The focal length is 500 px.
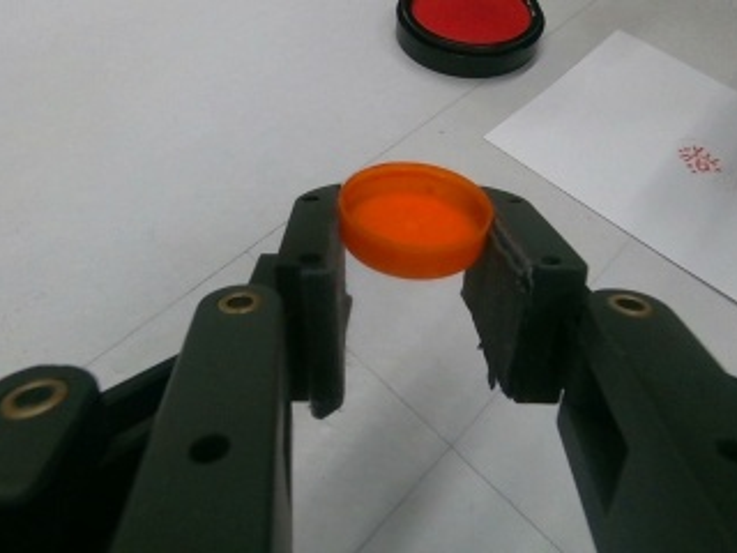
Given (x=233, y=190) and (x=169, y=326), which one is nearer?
(x=169, y=326)

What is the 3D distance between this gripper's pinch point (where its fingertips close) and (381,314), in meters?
0.055

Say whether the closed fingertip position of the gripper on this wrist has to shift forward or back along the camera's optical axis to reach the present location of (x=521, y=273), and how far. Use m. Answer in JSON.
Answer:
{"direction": "back", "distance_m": 0.029}

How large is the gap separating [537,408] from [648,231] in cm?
8.4

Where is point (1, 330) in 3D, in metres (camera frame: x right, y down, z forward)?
(-0.114, 0.017, 0.155)

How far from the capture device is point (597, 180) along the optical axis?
0.633 ft

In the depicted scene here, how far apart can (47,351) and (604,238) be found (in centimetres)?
18.8

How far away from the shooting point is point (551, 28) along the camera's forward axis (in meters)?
0.247

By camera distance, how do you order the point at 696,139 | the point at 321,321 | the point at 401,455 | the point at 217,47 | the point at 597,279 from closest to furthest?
1. the point at 321,321
2. the point at 401,455
3. the point at 597,279
4. the point at 696,139
5. the point at 217,47

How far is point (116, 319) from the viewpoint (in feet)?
0.516

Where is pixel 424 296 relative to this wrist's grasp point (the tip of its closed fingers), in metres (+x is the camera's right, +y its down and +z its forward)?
(0.013, 0.011, 0.057)

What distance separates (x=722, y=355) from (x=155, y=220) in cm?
19.4

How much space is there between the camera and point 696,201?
18.8 cm

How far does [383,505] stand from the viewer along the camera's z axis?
0.427 ft

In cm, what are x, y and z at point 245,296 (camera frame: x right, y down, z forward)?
(-1.9, 0.3, 7.6)

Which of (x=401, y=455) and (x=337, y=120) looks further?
(x=337, y=120)

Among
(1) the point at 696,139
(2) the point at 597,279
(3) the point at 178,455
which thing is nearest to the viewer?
(3) the point at 178,455

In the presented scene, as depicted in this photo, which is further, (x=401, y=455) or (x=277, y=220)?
(x=277, y=220)

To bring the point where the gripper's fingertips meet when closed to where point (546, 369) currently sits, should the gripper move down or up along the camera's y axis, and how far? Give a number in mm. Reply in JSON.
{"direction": "down", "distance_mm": 20}

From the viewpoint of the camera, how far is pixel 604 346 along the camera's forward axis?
0.214ft

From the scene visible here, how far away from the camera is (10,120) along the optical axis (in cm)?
20.4

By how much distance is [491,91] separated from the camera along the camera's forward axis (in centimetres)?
22.1

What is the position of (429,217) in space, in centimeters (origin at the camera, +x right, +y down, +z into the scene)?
(1.1, -1.0, 8.6)

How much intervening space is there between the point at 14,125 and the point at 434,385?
196 millimetres

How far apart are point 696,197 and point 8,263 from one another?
24.9 centimetres

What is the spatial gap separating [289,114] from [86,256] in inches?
3.80

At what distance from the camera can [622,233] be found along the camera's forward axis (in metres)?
0.179
